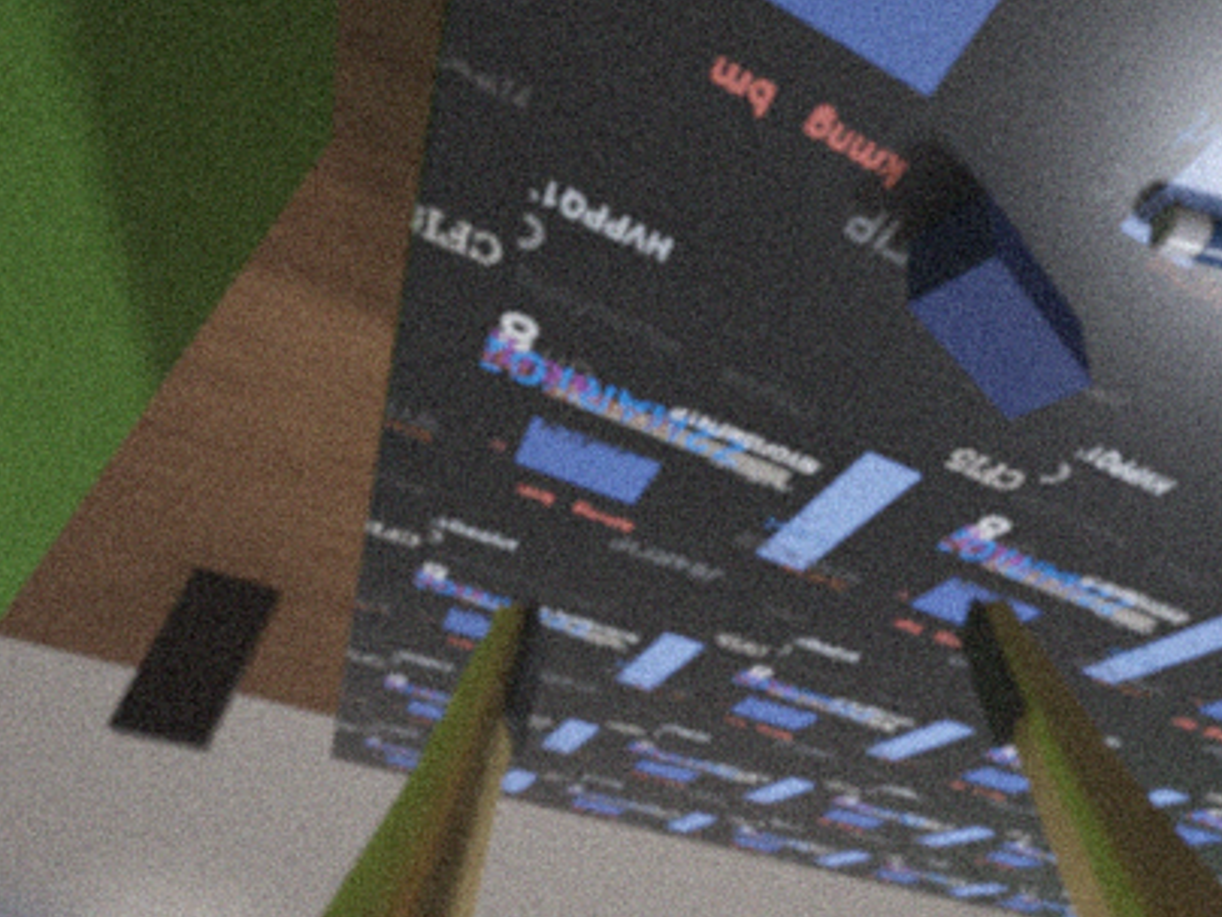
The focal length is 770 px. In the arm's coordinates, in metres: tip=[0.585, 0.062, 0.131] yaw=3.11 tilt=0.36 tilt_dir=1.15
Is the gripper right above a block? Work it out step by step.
Block: at (996, 310)
Going straight down, the gripper lands at: (797, 218)
Error right in the image ≈ 0.055 m
Error up in the image ≈ -0.003 m
Image right, in the arm's axes = (cos(yaw), sin(yaw)) = (cos(3.11), sin(3.11)) = (-1.000, 0.032)
Image up, in the arm's axes = (-sin(yaw), cos(yaw)) = (-0.032, -1.000)
Move = error right × image right + error up × image up = 0.055 × (-1.000, 0.032) + (-0.003) × (-0.032, -1.000) = (-0.055, 0.005) m
Target = tip + move = (0.585, 0.062) + (-0.055, 0.005) = (0.530, 0.067) m
Length of the move = √((-0.055)² + 0.005²) = 0.055 m
Lined up (within 0.02 m)? 0.055 ≥ 0.02, so no
